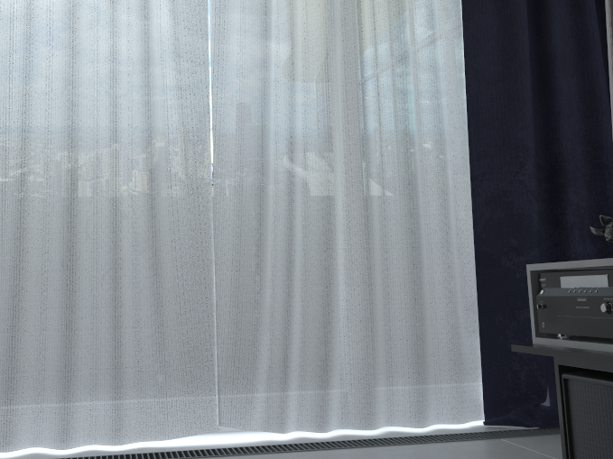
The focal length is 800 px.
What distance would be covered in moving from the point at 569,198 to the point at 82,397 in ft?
5.77

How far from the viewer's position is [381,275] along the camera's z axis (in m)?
2.72

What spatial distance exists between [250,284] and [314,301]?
22 centimetres

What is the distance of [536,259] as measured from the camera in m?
2.79

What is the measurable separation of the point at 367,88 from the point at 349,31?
218 mm

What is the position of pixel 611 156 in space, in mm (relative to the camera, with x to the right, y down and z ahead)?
(1067, -260, 2867)

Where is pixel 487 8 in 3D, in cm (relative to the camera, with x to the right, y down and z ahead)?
(65, -80, 287)

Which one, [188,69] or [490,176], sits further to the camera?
[490,176]

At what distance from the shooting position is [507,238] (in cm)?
279

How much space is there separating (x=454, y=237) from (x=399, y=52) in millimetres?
665

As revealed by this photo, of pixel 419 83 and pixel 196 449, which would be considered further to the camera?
pixel 419 83

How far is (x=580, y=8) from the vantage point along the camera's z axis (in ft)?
9.59

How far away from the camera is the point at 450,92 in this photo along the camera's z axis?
2850 mm

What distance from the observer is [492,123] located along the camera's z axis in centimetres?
283

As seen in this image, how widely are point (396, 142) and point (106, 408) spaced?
4.19 feet

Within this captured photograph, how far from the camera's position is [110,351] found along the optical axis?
8.03 ft

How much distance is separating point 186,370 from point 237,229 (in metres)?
0.47

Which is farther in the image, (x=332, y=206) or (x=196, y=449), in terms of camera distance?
(x=332, y=206)

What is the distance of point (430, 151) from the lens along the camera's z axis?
279 centimetres

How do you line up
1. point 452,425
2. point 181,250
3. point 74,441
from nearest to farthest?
point 74,441 < point 181,250 < point 452,425

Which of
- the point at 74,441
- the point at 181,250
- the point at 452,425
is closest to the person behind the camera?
the point at 74,441

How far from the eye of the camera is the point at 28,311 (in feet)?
7.89

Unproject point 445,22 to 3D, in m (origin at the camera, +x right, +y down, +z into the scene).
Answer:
(0.50, -0.75, 2.86)
